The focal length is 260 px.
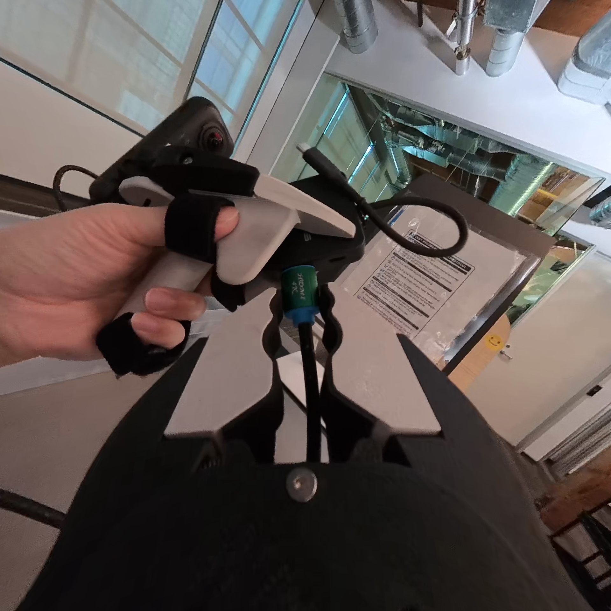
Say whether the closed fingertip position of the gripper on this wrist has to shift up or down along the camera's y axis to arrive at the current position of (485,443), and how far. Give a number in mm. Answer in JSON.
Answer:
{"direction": "down", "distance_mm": 40}

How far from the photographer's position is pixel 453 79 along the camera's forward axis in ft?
7.68

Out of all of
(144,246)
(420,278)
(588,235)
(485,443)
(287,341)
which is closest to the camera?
(485,443)

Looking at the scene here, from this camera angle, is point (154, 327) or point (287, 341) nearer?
point (154, 327)

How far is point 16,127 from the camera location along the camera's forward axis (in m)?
1.79

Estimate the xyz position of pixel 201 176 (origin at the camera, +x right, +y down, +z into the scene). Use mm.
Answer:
(-53, -65, 130)

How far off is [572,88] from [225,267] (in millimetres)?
3161

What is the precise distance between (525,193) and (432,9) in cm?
256.5

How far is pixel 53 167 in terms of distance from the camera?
6.715ft

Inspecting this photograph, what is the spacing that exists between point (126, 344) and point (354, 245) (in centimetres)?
13.4

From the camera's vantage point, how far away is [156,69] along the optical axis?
219.7cm

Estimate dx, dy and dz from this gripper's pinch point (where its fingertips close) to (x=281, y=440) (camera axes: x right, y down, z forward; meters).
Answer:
(-0.035, 0.214, 0.248)

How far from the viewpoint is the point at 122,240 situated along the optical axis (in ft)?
0.41

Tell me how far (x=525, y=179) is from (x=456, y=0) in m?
2.10

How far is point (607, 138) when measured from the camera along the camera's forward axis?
6.221ft

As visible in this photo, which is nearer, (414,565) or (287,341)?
(414,565)

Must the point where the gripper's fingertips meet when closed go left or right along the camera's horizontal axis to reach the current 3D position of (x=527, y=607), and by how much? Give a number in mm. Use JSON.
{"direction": "right", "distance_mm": 33}

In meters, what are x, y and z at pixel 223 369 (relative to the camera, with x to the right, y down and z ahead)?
(-0.026, 0.020, 0.081)

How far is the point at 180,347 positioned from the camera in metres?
0.17

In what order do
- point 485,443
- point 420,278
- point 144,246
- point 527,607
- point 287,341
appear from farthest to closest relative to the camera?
1. point 287,341
2. point 420,278
3. point 144,246
4. point 485,443
5. point 527,607

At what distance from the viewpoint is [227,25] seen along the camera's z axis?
237.5 cm

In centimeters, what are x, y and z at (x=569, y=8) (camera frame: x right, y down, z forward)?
(204.9, -230.0, 198.7)

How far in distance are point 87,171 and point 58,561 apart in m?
0.44

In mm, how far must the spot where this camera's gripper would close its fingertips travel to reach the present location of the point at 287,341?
534

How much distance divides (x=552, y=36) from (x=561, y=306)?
2.61 metres

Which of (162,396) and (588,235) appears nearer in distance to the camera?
(162,396)

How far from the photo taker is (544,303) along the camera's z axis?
3.12m
